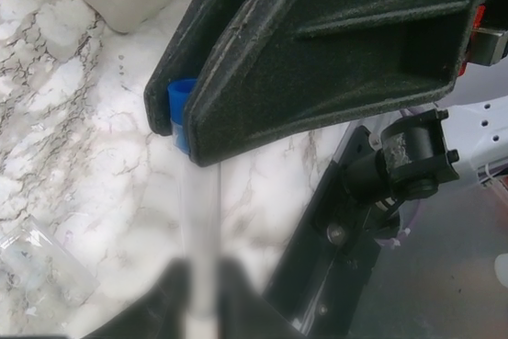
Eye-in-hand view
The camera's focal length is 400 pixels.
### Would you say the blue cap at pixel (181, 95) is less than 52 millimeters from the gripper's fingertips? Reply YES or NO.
NO.

